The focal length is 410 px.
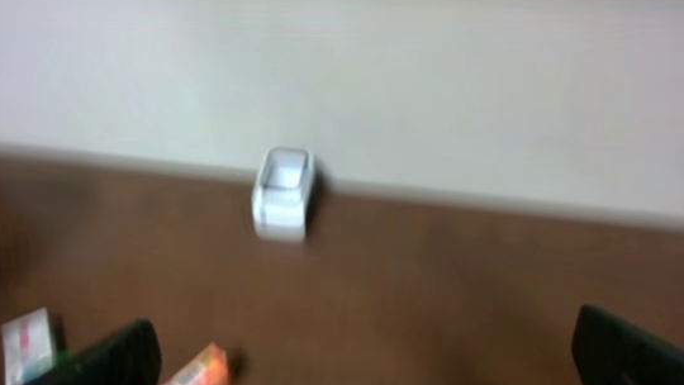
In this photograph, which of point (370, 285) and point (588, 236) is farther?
point (588, 236)

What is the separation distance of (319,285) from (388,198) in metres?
0.237

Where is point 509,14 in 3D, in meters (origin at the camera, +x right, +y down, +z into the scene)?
(0.227, -0.240, 0.546)

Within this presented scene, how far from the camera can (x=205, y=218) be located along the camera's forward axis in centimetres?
74.7

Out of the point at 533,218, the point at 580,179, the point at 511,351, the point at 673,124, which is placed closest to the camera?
the point at 511,351

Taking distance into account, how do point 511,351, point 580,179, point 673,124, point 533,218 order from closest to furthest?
point 511,351
point 673,124
point 580,179
point 533,218

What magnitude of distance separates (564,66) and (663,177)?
0.854 ft

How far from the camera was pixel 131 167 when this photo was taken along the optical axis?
0.881 metres

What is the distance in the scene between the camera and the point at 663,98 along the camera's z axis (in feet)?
1.851

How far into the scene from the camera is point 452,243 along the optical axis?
2.223 feet

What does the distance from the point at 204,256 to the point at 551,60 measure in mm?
604

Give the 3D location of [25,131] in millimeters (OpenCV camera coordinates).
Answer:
(-669, -130, 891)

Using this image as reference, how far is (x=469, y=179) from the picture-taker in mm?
714

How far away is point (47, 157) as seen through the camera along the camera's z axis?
36.34 inches

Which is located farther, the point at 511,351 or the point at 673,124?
the point at 673,124

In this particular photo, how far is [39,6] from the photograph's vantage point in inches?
27.60

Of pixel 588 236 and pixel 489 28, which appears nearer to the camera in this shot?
pixel 489 28

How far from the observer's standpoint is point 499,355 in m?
0.519

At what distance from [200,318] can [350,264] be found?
231 mm

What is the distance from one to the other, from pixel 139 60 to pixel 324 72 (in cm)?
32.9

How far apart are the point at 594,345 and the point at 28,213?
3.078ft

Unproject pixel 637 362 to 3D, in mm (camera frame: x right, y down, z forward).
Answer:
(54, 31, 72)

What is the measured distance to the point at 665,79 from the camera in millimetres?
549
